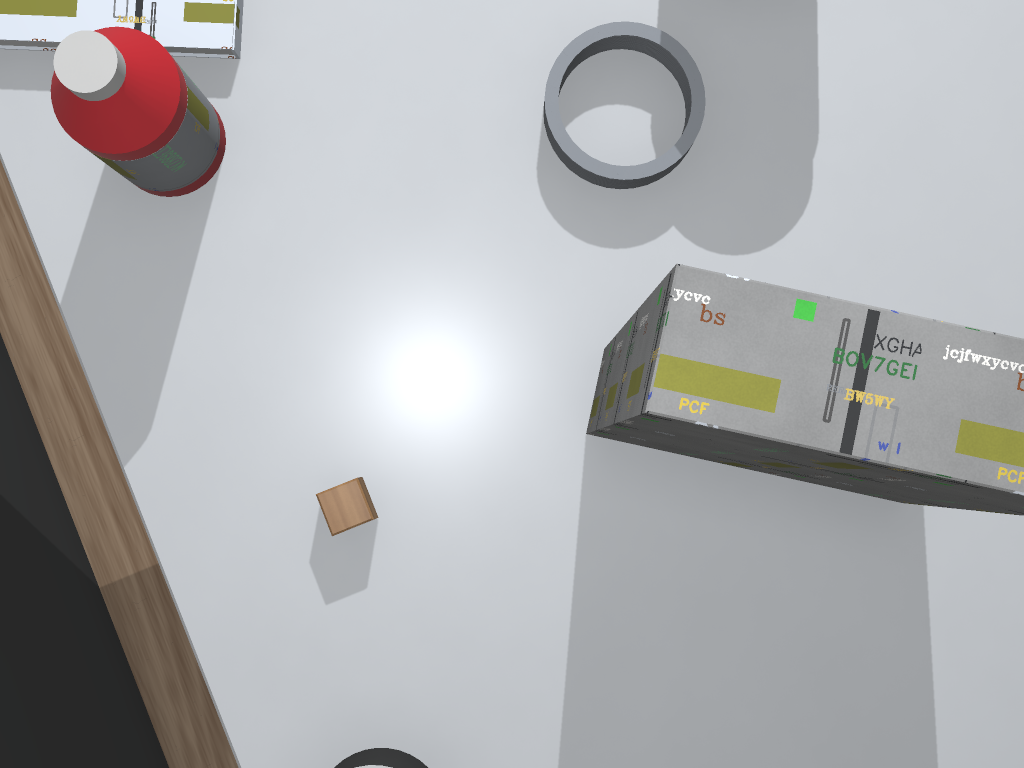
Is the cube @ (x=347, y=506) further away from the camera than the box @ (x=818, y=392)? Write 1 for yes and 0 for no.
1
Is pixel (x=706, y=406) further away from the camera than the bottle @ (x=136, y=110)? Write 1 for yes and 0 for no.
0
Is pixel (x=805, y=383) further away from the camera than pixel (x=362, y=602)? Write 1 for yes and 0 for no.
0
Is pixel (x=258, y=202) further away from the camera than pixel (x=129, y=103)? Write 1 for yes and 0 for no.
1
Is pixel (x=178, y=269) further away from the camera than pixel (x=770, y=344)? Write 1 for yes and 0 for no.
1
